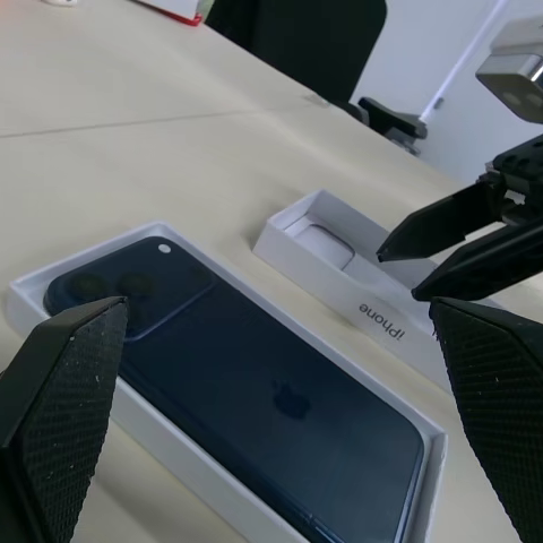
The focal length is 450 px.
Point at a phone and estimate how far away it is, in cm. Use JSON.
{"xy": [324, 451], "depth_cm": 16.3}
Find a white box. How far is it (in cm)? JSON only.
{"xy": [192, 466], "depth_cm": 14.5}
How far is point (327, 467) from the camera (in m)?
0.158
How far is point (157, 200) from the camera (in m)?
0.278
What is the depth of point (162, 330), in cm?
17.5
